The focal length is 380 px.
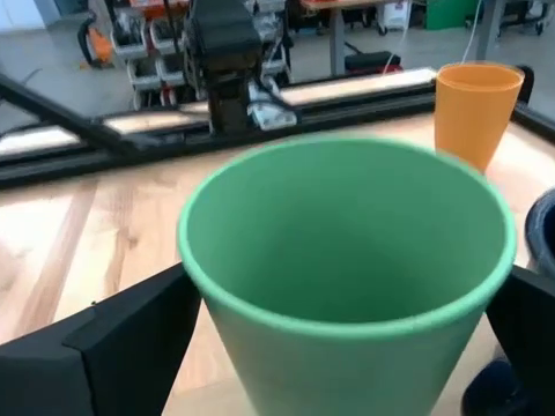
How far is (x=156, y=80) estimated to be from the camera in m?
1.929

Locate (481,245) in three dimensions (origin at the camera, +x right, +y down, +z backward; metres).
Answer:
(0.058, 0.011, -0.103)

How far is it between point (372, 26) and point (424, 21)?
2.112 ft

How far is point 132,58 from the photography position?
6.217ft

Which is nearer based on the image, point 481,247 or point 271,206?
point 481,247

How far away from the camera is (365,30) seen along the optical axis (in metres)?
4.333

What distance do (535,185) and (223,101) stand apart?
365mm

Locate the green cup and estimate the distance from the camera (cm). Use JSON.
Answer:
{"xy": [349, 260], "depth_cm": 15.1}

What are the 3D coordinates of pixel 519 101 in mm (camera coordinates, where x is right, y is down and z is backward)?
(356, -157, -523)

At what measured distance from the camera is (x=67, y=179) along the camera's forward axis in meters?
0.484

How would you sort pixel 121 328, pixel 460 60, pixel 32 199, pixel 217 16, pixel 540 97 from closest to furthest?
pixel 121 328
pixel 217 16
pixel 32 199
pixel 540 97
pixel 460 60

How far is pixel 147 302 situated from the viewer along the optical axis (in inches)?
3.12

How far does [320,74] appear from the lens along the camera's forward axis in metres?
2.962

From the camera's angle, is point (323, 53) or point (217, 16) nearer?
point (217, 16)

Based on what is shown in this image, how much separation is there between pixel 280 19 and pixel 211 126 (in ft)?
5.424

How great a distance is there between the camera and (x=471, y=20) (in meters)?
3.855

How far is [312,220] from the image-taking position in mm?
146

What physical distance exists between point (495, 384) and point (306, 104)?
47.8 cm
